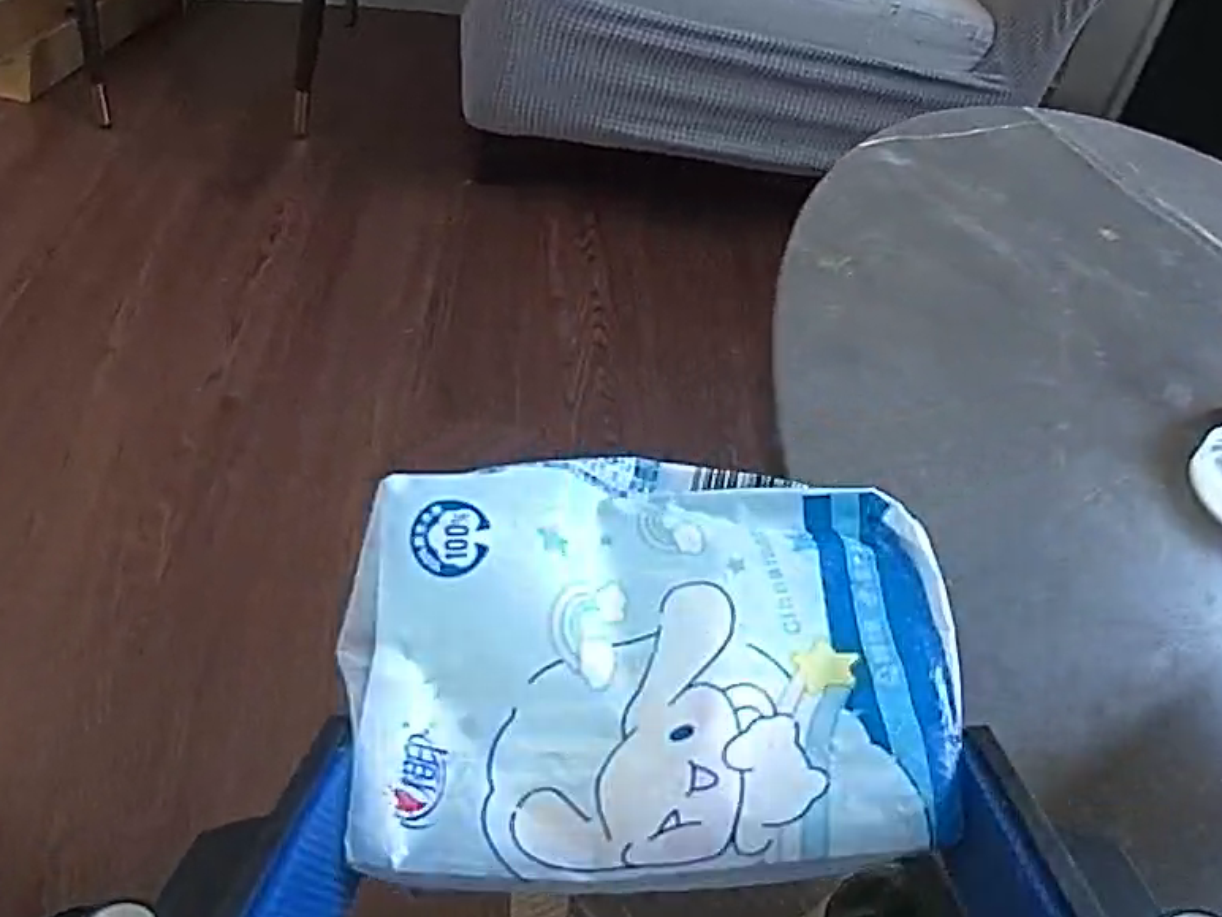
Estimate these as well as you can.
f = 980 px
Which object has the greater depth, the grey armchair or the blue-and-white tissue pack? The grey armchair.
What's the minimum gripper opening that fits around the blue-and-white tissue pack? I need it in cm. ~7.6 cm.
